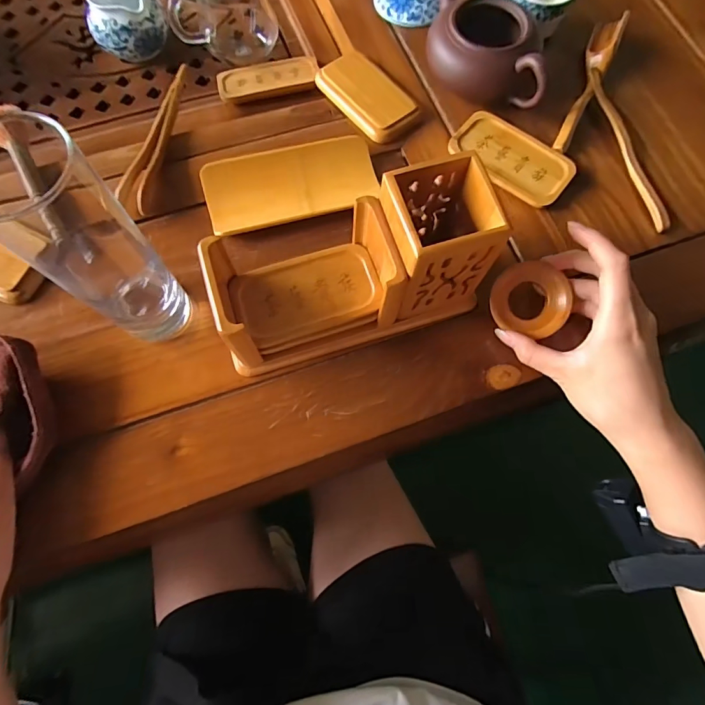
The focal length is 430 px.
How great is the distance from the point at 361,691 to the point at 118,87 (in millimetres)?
653

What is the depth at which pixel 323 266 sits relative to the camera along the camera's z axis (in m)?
0.323

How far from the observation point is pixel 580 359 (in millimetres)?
292

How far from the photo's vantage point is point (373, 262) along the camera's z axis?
32.5 cm

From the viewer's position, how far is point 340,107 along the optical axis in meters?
0.417

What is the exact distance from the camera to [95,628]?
43.15 inches

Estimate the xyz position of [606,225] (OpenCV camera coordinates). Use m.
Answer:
(0.225, -0.113, 0.381)

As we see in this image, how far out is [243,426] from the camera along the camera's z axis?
31.6cm

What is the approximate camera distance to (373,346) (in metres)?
0.338

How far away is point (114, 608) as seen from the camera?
1133 mm

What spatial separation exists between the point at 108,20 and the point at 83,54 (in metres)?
0.067

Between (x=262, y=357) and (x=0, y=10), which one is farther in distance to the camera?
(x=0, y=10)

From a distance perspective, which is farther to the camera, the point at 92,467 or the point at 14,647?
the point at 14,647

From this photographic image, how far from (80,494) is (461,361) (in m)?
0.293

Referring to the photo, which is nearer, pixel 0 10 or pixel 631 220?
pixel 631 220

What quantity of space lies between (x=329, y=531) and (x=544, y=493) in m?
0.502

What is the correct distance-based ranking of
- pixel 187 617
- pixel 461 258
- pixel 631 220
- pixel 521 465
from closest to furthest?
pixel 461 258, pixel 631 220, pixel 187 617, pixel 521 465

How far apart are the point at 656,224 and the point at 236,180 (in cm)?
37.1

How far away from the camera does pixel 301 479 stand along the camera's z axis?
1.764ft

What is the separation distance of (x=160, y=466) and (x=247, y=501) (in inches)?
8.97

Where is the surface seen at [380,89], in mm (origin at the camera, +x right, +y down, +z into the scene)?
(27, -248, 405)

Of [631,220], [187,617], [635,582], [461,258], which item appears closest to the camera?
[461,258]

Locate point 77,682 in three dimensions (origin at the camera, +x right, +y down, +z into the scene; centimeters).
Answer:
(-66.6, 79.9, 104.0)
